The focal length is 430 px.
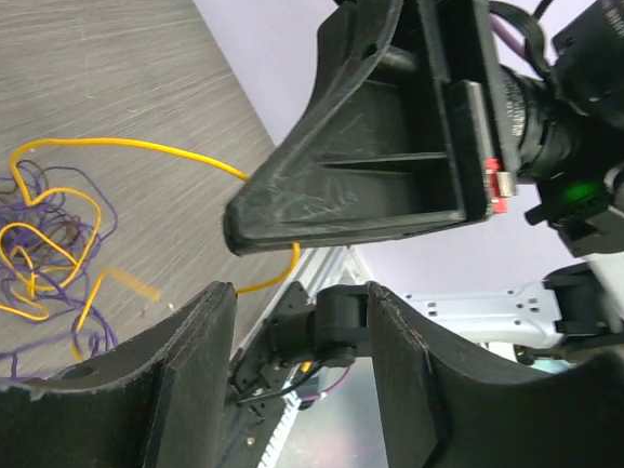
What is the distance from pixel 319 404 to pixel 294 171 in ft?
1.748

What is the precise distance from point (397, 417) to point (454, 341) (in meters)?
0.026

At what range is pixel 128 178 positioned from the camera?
0.443m

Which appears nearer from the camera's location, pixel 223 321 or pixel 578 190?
pixel 223 321

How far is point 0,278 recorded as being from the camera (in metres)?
0.318

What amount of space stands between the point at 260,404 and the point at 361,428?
0.248 m

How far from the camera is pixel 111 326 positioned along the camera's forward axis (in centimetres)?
38.0

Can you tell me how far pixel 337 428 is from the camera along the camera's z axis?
2.002ft

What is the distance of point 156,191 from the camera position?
47.0 cm

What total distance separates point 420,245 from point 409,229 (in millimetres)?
647

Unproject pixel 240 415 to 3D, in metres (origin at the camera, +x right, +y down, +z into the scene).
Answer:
(-0.080, 0.202, 0.467)

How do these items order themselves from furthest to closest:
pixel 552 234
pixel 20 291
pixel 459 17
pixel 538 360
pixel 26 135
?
pixel 552 234, pixel 538 360, pixel 26 135, pixel 20 291, pixel 459 17

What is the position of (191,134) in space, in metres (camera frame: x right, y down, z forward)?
(-0.155, -0.128, 0.548)

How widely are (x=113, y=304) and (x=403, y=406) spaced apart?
1.176 feet

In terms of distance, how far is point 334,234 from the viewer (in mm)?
131

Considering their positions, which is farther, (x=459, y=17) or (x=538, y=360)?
(x=538, y=360)

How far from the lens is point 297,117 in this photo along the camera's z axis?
2.340ft

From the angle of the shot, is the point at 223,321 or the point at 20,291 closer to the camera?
the point at 223,321

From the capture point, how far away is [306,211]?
0.129m

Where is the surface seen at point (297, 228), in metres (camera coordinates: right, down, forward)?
(-0.004, -0.002, 0.125)

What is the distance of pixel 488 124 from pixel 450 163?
2.1 centimetres

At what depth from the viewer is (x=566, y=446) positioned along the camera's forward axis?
0.042 metres

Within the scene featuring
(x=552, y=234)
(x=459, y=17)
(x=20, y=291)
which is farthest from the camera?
(x=552, y=234)
